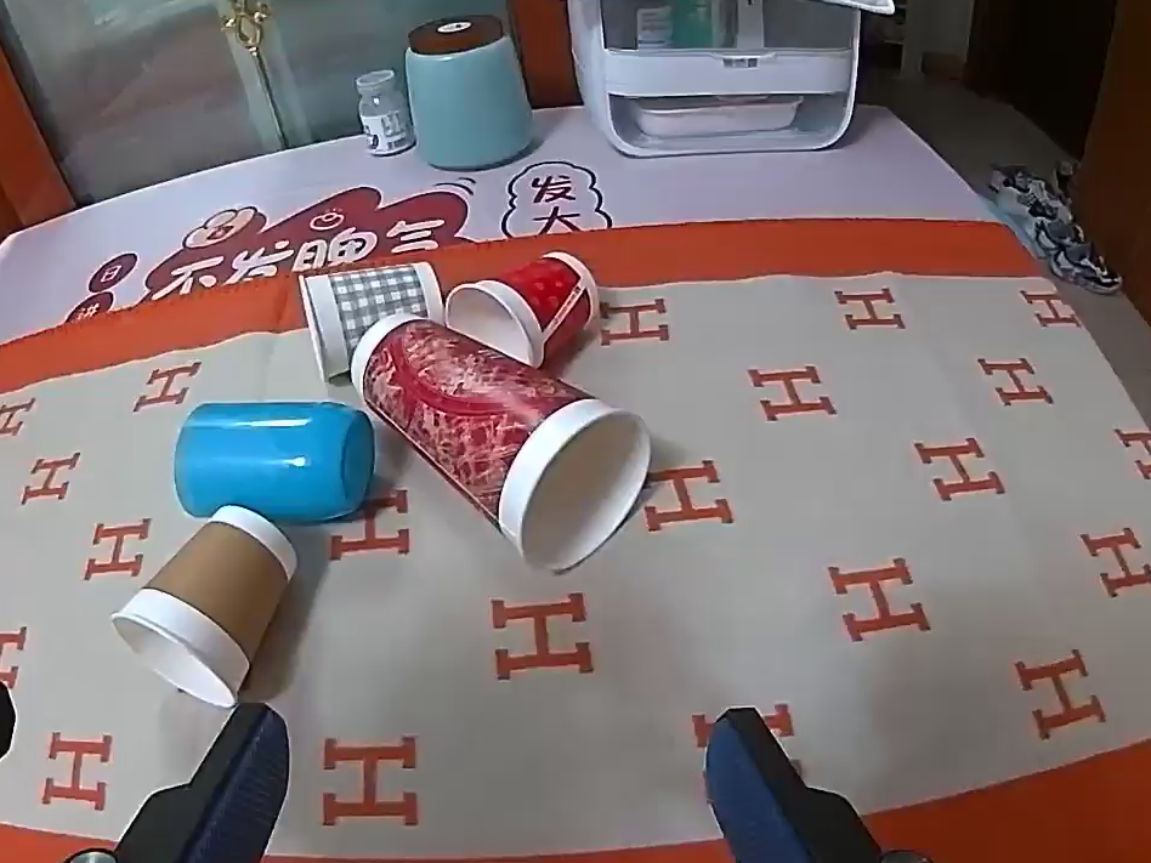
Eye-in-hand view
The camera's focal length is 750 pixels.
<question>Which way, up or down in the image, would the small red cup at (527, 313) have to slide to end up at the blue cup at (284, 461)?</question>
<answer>Down.</answer>
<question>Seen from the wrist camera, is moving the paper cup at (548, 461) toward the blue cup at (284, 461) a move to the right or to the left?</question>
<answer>Left.</answer>
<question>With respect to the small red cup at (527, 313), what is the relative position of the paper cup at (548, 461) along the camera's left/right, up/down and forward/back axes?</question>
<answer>Right: 0.5 cm, down: 10.4 cm, back: 10.7 cm.</answer>
